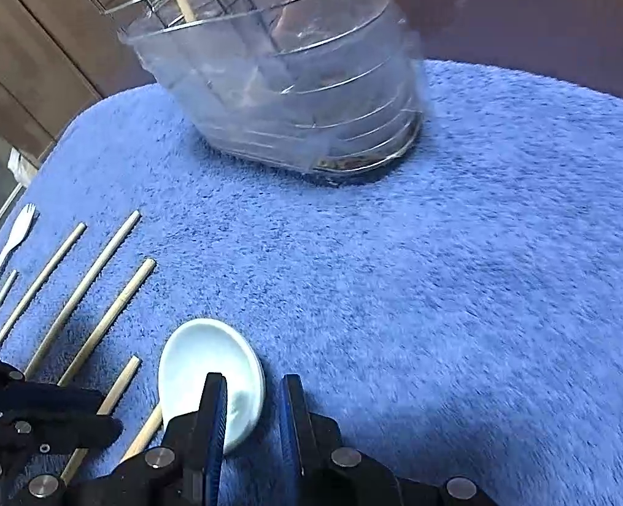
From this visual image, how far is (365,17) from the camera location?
4.66 inches

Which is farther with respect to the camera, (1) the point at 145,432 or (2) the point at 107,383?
(2) the point at 107,383

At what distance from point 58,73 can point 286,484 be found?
525 millimetres

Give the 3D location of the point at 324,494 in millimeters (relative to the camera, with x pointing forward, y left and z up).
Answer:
(69, -4, -51)

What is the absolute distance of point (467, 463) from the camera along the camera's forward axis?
103 mm

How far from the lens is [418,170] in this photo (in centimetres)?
17.4

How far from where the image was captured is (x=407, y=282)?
146 mm

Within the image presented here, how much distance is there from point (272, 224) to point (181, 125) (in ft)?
0.470

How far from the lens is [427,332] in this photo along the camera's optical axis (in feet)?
0.437

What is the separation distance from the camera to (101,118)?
0.340 metres

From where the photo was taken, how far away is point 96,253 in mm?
217

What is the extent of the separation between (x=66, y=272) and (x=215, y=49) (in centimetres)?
17.9

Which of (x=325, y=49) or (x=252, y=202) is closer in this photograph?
(x=325, y=49)

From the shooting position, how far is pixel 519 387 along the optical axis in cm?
11.2

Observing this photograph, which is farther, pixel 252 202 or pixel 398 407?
pixel 252 202

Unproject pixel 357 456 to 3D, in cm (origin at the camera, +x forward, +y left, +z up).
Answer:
(7.7, -1.2, -4.5)

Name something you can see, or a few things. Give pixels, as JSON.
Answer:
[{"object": "clear ribbed holder", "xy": [293, 84]}]

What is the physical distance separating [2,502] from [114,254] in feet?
0.528
